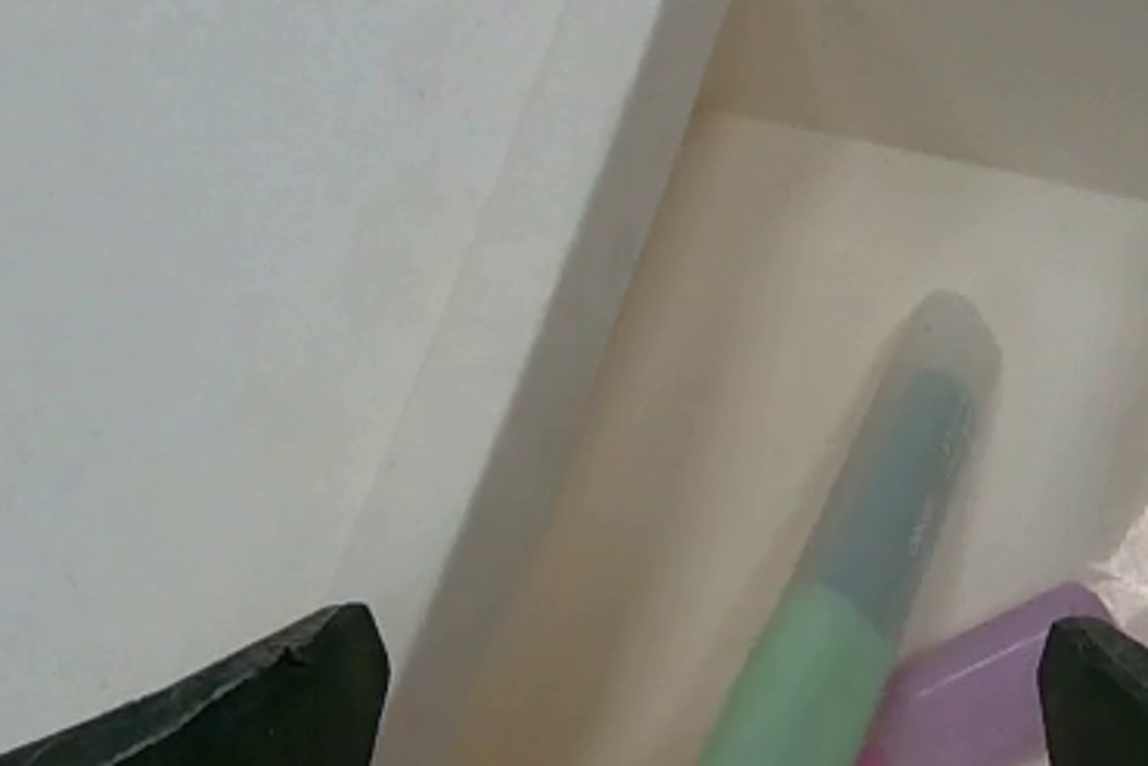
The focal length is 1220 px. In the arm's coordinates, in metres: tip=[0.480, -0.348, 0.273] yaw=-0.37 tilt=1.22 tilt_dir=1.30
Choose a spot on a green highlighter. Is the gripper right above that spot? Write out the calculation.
Green highlighter: pixel (851, 649)
Where the gripper would land: (832, 722)
Offset right in the picture ≈ 0.003 m
Offset up in the picture ≈ 0.013 m
Picture right, in the arm's axes = (cos(yaw), sin(yaw)) = (cos(-0.37), sin(-0.37)) = (0.932, -0.362)
Picture up, in the arm's axes = (-sin(yaw), cos(yaw)) = (0.362, 0.932)
Move = offset right × picture right + offset up × picture up = 0.003 × (0.932, -0.362) + 0.013 × (0.362, 0.932) = (0.008, 0.011) m
New position = tip + move = (0.480, -0.348) + (0.008, 0.011) = (0.488, -0.337) m
Length of the move = √(0.008² + 0.011²) = 0.014 m
Lined up (within 0.02 m)? 0.014 < 0.02, so yes
